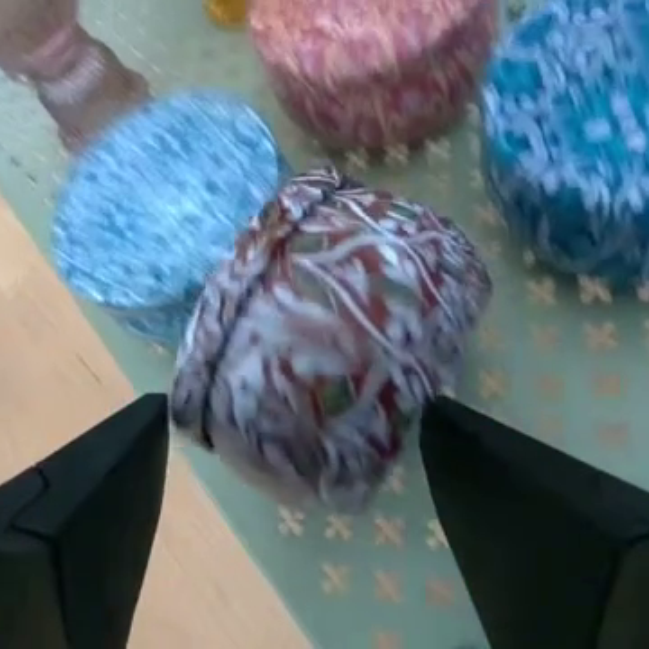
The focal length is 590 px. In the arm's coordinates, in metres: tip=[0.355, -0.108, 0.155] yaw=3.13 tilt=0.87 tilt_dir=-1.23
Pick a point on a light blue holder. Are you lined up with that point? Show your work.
Light blue holder: pixel (168, 199)
Where the gripper would land, going straight down: (302, 421)
Offset right in the picture ≈ -0.029 m
Offset up in the picture ≈ 0.056 m
Picture right, in the arm's axes = (cos(yaw), sin(yaw)) = (cos(3.13), sin(3.13)) = (-1.000, 0.012)
Picture up, in the arm's axes = (-sin(yaw), cos(yaw)) = (-0.012, -1.000)
Move = offset right × picture right + offset up × picture up = -0.029 × (-1.000, 0.012) + 0.056 × (-0.012, -1.000) = (0.028, -0.056) m
Goal = tip + move = (0.355, -0.108) + (0.028, -0.056) = (0.383, -0.164) m
Distance to move = √(0.028² + (-0.056)²) = 0.063 m
Lined up (within 0.02 m)? 0.063 ≥ 0.02, so no
